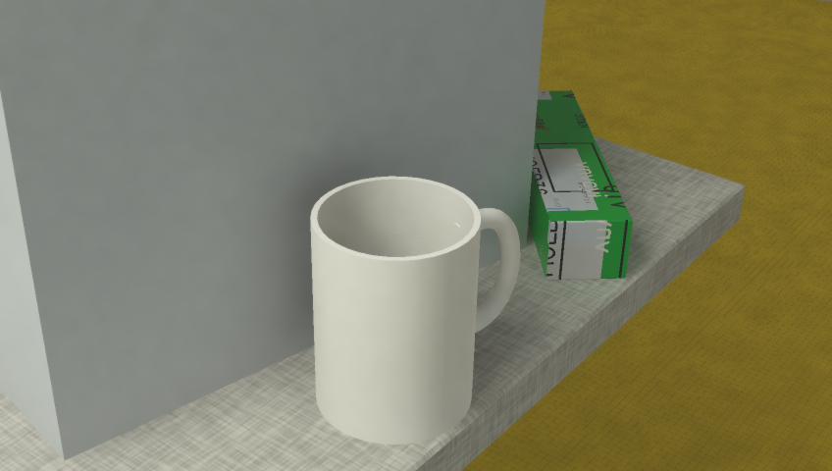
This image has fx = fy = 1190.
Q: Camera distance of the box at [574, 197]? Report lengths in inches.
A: The camera is 27 inches from the box at [574, 197].
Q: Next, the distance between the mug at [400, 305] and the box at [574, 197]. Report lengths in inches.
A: Around 8 inches.
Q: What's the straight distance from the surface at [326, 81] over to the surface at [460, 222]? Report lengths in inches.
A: I get 4 inches.
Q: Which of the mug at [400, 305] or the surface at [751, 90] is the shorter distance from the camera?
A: The mug at [400, 305] is nearer the lens.
